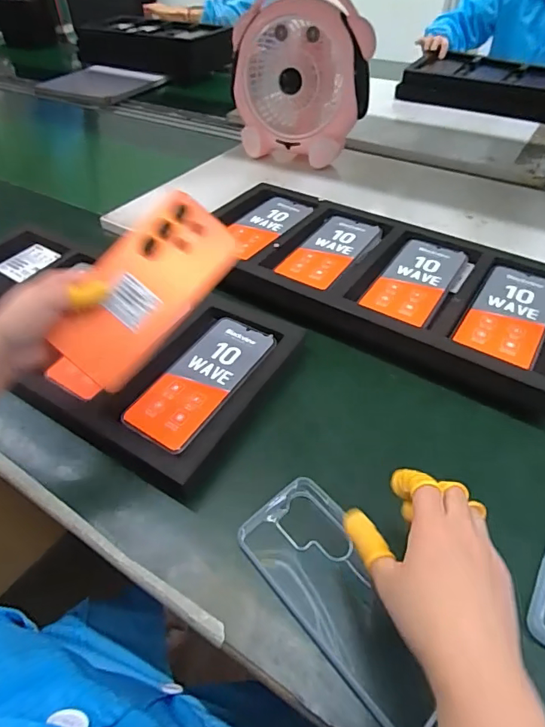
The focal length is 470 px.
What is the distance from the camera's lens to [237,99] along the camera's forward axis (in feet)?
2.837

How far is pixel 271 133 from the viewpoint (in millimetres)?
850

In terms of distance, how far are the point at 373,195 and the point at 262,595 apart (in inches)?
25.25

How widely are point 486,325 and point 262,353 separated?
0.240 meters

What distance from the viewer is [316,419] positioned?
46.5cm

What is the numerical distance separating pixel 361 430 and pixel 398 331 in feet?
0.372

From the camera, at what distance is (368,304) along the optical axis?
528 mm

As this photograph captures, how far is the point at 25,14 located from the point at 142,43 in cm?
81.9

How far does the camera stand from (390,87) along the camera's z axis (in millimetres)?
1186

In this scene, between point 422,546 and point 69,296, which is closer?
point 422,546

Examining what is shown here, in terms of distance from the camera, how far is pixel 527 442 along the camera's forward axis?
0.449 meters

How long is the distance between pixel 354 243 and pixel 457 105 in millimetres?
723

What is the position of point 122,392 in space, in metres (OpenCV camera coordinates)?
(-0.154, 0.028, 0.478)

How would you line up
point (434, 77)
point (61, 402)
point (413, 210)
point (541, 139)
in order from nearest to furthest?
point (61, 402), point (413, 210), point (541, 139), point (434, 77)

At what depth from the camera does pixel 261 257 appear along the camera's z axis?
58.9 centimetres

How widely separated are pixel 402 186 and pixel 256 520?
67.7 cm

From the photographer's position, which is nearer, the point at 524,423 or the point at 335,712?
the point at 335,712

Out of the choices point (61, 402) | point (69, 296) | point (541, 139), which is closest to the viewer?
point (69, 296)

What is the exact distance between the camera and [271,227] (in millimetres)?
657

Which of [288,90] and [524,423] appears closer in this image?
[524,423]

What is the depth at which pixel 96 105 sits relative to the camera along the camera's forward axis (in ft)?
3.929

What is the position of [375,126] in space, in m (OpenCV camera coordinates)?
(0.242, -0.560, 1.071)

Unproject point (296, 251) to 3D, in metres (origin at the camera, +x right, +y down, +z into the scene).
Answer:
(0.031, -0.149, 0.608)
